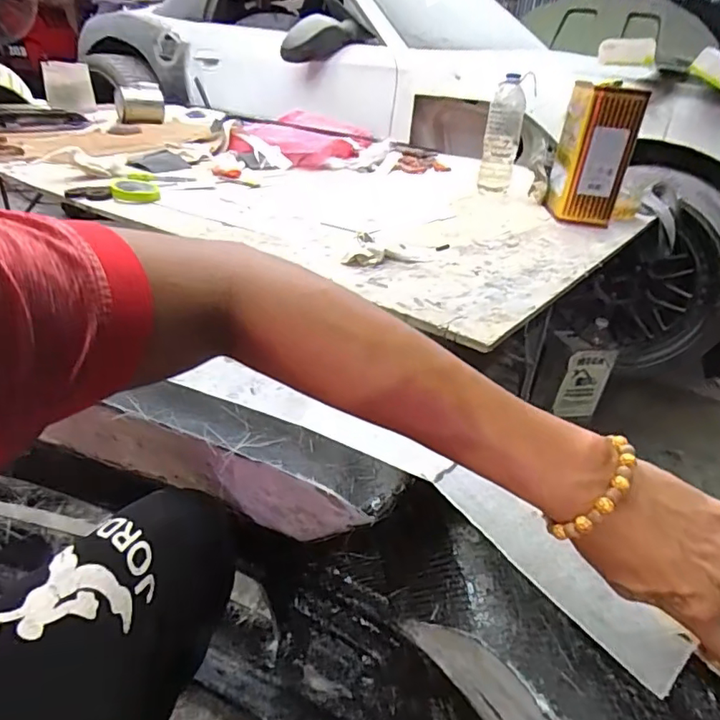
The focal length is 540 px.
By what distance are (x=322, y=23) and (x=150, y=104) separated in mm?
651

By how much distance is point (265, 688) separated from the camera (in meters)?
0.778

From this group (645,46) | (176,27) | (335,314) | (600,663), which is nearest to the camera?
(335,314)

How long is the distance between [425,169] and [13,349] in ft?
4.636

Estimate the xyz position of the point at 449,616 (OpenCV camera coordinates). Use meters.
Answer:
(0.076, 0.218, 0.457)

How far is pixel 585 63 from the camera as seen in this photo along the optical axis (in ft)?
5.759

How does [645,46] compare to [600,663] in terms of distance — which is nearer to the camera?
[600,663]

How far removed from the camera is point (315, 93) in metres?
2.158

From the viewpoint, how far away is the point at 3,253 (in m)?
0.222

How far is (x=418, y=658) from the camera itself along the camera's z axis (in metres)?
0.629

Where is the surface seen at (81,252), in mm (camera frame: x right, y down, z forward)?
(-127, -49, 247)

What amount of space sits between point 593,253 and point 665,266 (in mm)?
858

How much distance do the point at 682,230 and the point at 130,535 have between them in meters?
1.590

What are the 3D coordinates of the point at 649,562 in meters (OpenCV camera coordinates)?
(0.166, 0.116, 0.309)

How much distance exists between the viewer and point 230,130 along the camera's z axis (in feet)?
5.000

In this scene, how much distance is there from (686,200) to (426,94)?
0.910 meters

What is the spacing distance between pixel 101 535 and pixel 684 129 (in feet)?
5.548

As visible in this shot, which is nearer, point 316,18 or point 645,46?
point 645,46

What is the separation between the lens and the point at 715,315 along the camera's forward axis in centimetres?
152.2

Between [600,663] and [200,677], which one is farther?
[200,677]

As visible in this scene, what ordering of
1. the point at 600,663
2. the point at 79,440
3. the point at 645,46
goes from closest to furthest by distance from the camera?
the point at 600,663 < the point at 79,440 < the point at 645,46

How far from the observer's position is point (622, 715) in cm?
38.2

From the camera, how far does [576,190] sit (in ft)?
3.498
